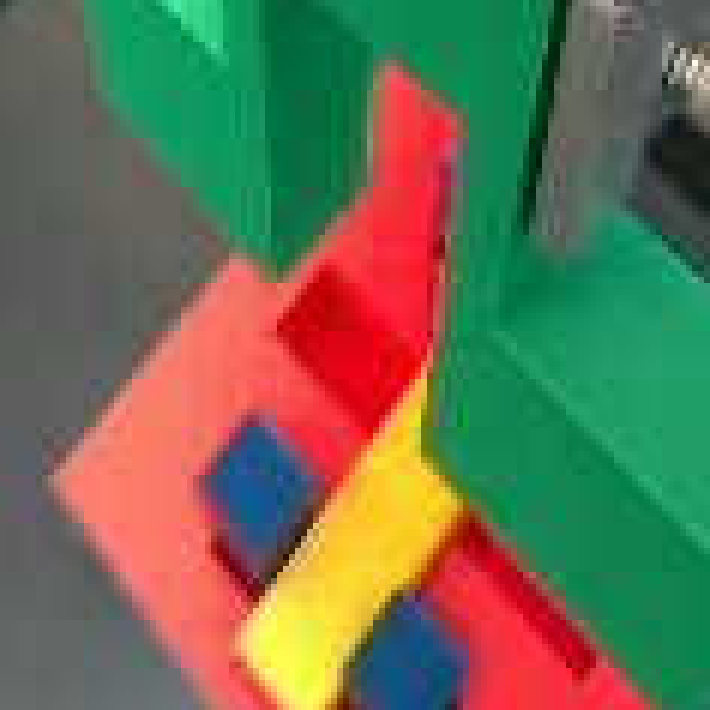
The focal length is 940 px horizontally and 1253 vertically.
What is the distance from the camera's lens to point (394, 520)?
13.90 inches

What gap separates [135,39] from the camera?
7.58 inches

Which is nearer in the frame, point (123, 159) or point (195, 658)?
point (195, 658)

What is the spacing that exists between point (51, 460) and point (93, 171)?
11.9 cm

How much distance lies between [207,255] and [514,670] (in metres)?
0.22

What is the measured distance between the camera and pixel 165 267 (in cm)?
47.5

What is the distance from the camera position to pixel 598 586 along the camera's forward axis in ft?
0.53

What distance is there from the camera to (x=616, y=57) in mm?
104

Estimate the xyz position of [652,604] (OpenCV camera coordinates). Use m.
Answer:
(0.047, 0.029, 0.150)

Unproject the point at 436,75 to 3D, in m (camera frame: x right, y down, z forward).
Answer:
(0.011, -0.029, 0.127)

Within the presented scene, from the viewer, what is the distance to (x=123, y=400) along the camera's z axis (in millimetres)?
399

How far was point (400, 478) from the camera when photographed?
0.36m

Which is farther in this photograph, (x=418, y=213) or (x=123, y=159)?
(x=123, y=159)

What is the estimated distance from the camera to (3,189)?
0.49 metres

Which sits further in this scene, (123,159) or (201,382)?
(123,159)

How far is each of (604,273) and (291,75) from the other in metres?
0.06

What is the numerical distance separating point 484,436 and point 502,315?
0.075ft

